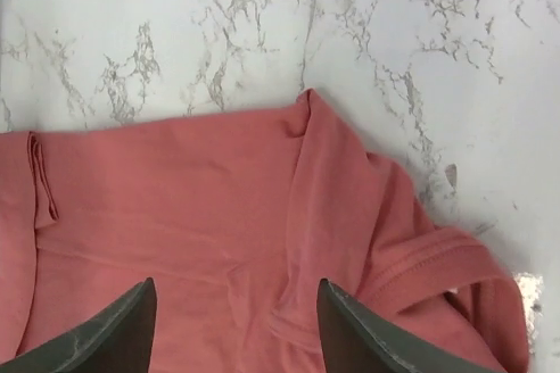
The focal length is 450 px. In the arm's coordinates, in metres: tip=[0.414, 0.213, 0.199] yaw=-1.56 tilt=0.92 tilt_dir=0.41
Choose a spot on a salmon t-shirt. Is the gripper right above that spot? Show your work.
Salmon t-shirt: at (245, 207)
Spot straight below the gripper: (346, 253)
Error right in the picture ≈ -0.089 m
Error up in the picture ≈ 0.031 m
Picture right, in the arm's axes = (cos(yaw), sin(yaw)) = (cos(-1.56), sin(-1.56)) = (0.011, -1.000)
Picture up, in the arm's axes = (-sin(yaw), cos(yaw)) = (1.000, 0.011)
Move = error right × picture right + error up × picture up = -0.089 × (0.011, -1.000) + 0.031 × (1.000, 0.011) = (0.030, 0.089) m
Target = tip + move = (0.414, 0.213) + (0.030, 0.089) = (0.444, 0.302) m
Length of the move = √(0.030² + 0.089²) = 0.094 m
Lined up (within 0.02 m)? 0.094 ≥ 0.02, so no
